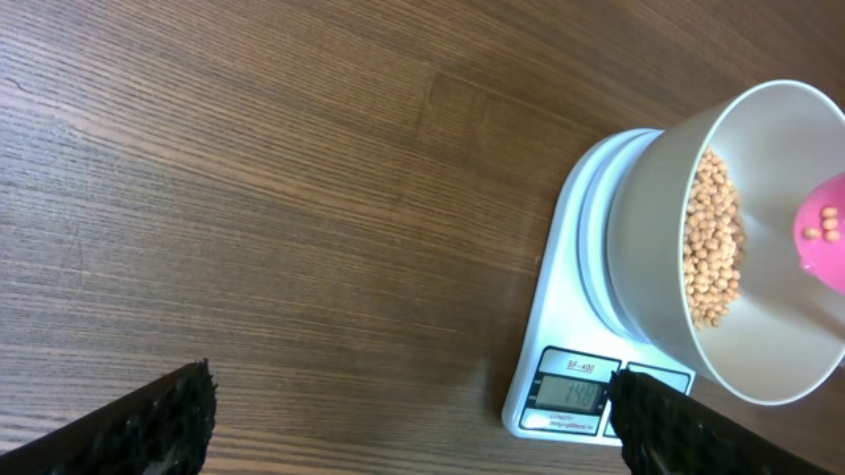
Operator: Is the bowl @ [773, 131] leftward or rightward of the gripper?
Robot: Right
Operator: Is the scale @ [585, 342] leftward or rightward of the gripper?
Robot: Right
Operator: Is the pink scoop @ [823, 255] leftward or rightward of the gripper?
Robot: Right
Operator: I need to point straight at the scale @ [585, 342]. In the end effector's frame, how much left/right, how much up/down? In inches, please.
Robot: 4.0 inches right, then 4.1 inches down
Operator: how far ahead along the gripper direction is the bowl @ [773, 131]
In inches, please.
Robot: 7.4 inches
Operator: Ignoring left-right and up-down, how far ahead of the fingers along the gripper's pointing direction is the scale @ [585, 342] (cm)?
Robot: 14.2 centimetres
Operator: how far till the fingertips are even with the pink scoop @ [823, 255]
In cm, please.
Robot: 13.3 centimetres
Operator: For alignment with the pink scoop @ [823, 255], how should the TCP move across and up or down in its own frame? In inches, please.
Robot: 8.6 inches right, then 1.5 inches down
